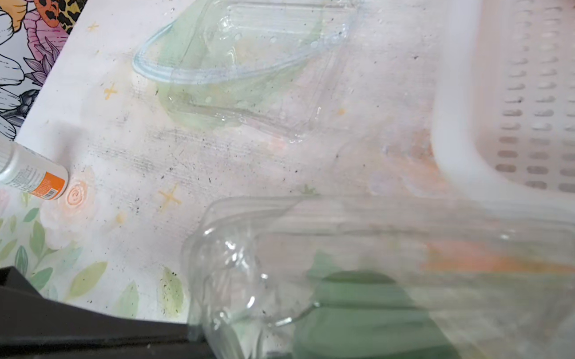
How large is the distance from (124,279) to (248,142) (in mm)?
172

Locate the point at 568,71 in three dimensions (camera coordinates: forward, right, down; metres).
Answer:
(0.232, 0.182, -0.064)

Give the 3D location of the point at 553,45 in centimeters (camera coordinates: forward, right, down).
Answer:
(24.1, 17.9, -8.2)

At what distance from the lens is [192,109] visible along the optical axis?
0.32 metres

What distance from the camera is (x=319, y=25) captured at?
1.022ft

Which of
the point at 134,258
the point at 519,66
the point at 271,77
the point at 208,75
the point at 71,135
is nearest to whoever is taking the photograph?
the point at 519,66

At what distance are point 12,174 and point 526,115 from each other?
0.44 metres

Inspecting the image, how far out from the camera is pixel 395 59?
27.6 cm

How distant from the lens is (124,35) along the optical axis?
396 mm

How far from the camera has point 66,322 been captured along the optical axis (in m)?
0.08

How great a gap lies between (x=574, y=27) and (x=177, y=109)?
12.71 inches

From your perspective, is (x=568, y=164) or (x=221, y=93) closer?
(x=568, y=164)

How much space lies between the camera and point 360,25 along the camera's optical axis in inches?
11.76

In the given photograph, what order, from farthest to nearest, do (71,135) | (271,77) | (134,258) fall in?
(71,135), (271,77), (134,258)

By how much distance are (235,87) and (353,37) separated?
116 millimetres

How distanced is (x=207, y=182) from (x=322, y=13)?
188mm

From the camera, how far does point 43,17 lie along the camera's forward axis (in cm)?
46.1

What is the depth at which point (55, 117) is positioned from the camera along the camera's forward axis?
37.9cm

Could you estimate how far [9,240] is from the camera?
12.70 inches

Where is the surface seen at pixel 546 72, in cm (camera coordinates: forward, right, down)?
(23.5, 17.2, -6.5)

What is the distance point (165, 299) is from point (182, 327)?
0.17 meters

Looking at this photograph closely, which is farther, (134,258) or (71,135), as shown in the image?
(71,135)

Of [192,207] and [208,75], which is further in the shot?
[208,75]
